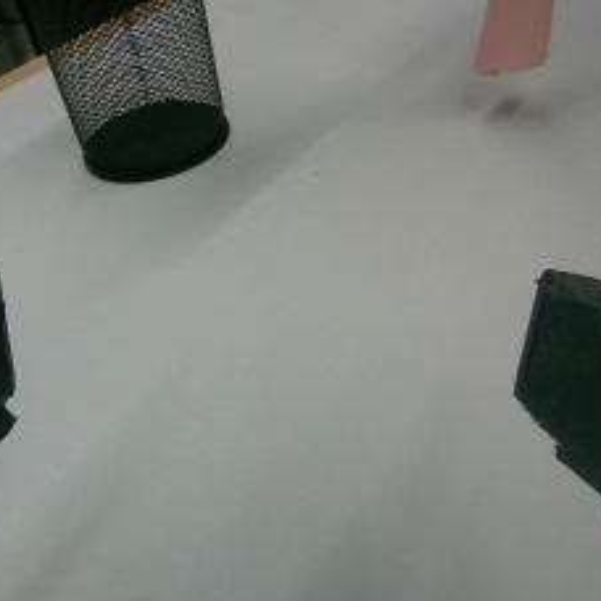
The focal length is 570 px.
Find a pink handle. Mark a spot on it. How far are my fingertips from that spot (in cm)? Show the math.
Where the fingertips would meet: at (275, 326), depth ≈ 11.2 cm
Pink handle: at (512, 51), depth ≈ 26.4 cm
Ahead = object depth − fingertip depth = 26.4 − 11.2 = 15.2 cm
Right of the fingertips ≈ 12.4 cm
Down from the fingertips ≈ -12.5 cm
Straight-line distance = √(ahead² + right² + down²) = √(15.2² + 12.4² + (-12.5)²) = 23.3 cm
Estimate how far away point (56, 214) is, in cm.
28.9
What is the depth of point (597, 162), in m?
0.240
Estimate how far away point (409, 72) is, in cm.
33.3
